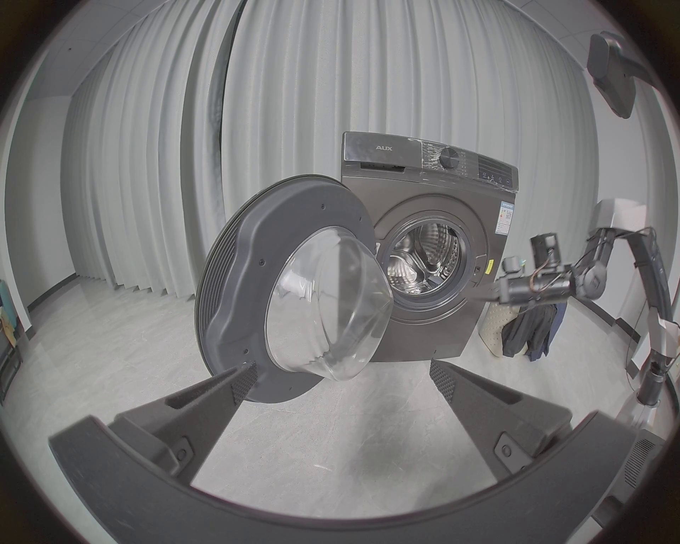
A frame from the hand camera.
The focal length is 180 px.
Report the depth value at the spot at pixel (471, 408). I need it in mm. About 58 millimeters.
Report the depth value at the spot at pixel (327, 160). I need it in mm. About 870 millimeters.
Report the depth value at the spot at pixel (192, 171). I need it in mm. About 812 millimeters.
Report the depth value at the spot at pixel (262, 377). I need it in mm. About 250 millimeters.
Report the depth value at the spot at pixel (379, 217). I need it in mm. About 501 millimeters.
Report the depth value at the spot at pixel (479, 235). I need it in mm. About 508 millimeters.
